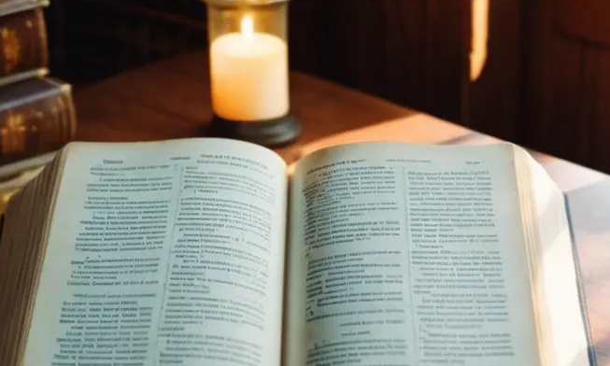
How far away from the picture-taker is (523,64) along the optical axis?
203cm

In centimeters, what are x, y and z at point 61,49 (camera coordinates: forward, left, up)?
(268, 53, 29)

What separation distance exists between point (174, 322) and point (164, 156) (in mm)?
227

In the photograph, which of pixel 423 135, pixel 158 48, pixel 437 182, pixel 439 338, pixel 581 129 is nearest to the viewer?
pixel 439 338

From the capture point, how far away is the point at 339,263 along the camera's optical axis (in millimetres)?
905

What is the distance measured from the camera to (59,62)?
271 cm

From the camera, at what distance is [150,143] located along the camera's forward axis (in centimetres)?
105

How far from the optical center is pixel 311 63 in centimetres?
218

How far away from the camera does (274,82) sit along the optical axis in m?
1.35

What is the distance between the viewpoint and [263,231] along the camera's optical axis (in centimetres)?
94

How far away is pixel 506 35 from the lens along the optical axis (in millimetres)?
1981

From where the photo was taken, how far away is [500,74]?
200 centimetres

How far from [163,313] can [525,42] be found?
1.31 m

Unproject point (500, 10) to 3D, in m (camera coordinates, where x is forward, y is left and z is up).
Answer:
(1.95, -0.32, 0.28)

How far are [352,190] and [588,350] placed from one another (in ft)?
0.77

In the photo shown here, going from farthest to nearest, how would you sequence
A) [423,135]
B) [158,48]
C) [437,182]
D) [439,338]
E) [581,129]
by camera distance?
[158,48]
[581,129]
[423,135]
[437,182]
[439,338]

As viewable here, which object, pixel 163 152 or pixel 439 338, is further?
pixel 163 152

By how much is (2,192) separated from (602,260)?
0.59 m

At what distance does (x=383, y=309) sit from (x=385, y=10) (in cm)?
125

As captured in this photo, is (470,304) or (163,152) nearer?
(470,304)

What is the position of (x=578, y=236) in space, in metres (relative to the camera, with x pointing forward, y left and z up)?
(1.13, -0.26, -0.05)

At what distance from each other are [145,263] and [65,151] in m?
0.18

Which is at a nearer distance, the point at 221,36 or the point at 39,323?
the point at 39,323
